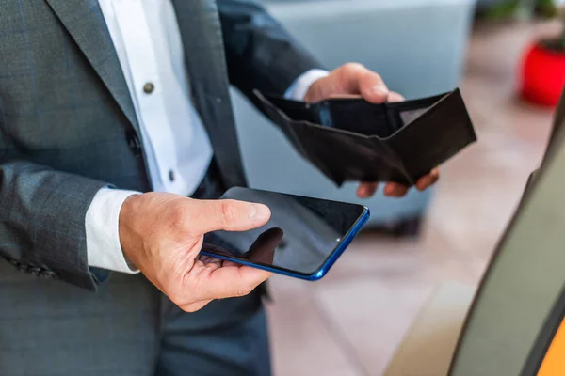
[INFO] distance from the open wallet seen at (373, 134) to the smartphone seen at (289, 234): 173 mm.
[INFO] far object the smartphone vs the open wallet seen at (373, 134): The open wallet.
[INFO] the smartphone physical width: 65 mm.
